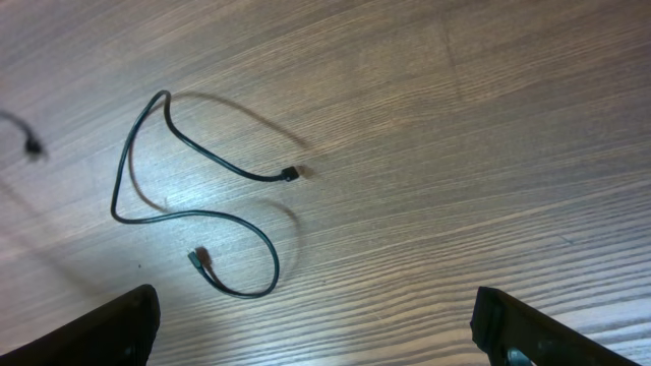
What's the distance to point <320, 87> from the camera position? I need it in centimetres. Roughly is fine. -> Its depth is about 38 centimetres.
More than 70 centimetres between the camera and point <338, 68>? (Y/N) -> N
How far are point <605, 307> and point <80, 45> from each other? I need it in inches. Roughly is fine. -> Straight line: 28 inches.
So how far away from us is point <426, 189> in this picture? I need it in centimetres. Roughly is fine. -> It's roughly 35 centimetres from the lens.
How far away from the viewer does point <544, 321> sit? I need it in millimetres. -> Close to 72 millimetres.
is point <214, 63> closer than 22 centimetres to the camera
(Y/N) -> N
